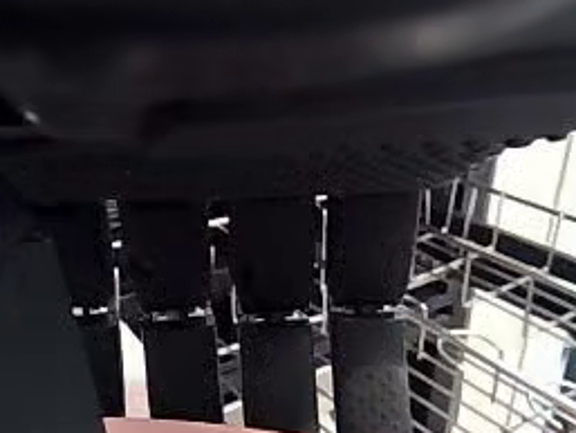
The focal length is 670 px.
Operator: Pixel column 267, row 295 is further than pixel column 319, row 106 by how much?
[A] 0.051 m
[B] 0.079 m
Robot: [B] 0.079 m
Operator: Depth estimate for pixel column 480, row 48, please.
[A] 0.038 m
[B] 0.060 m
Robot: [B] 0.060 m
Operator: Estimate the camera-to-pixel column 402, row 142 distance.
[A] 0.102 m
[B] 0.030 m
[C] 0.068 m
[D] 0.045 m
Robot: [C] 0.068 m
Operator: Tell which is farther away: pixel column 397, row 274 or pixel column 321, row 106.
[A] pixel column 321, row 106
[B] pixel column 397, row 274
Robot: [B] pixel column 397, row 274
